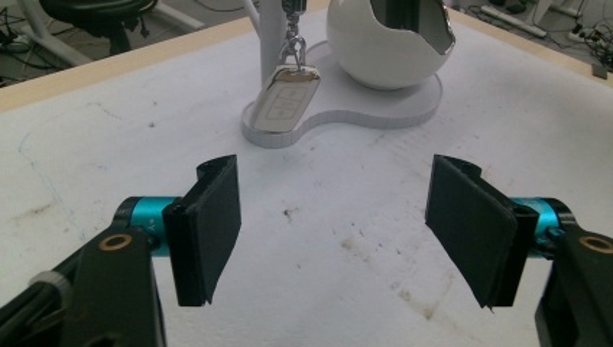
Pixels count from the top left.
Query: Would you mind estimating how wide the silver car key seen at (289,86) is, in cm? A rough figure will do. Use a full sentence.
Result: For the silver car key seen at (289,86), the width is 4 centimeters.
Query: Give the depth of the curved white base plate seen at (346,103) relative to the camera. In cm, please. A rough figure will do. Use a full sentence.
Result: The curved white base plate seen at (346,103) sits 32 centimeters from the camera.
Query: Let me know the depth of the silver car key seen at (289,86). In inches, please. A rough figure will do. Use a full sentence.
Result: Seen from the camera, the silver car key seen at (289,86) lies at a depth of 9 inches.
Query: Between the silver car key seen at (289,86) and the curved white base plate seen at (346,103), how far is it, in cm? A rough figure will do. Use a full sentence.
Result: Between the curved white base plate seen at (346,103) and the silver car key seen at (289,86), the distance is 10 centimeters.
